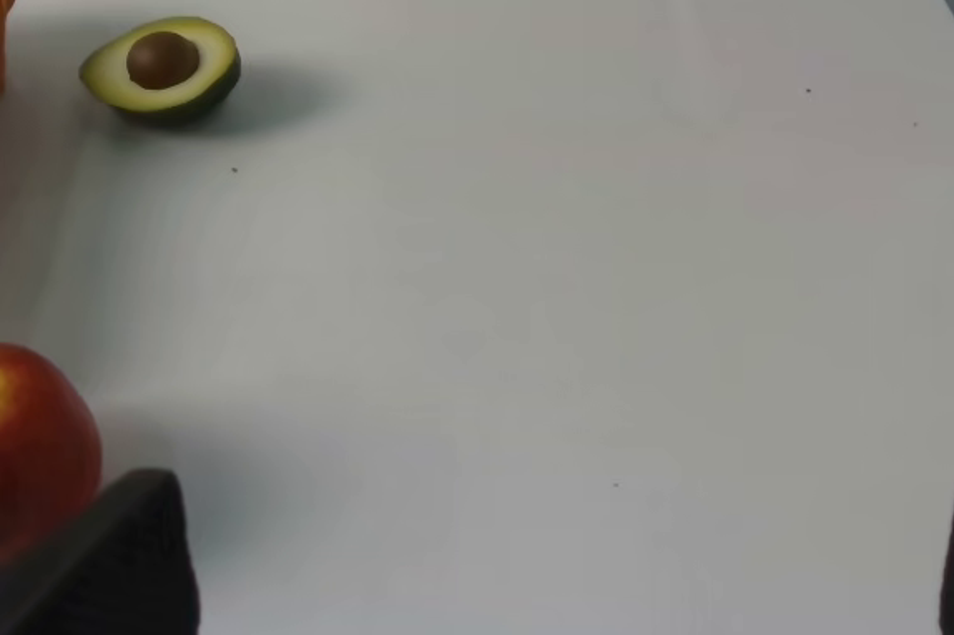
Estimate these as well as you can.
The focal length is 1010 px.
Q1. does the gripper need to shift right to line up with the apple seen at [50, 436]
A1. no

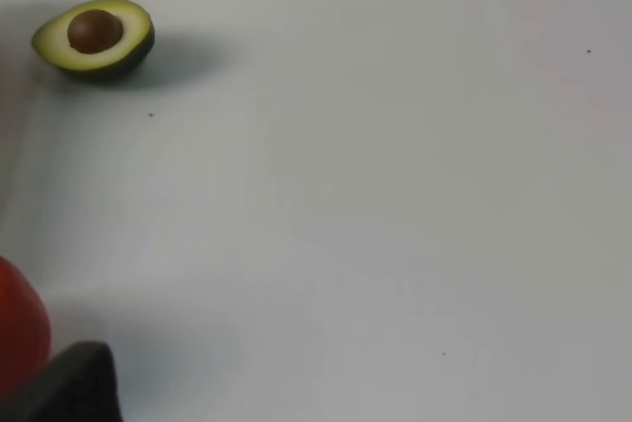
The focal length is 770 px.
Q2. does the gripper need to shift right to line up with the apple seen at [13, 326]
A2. no

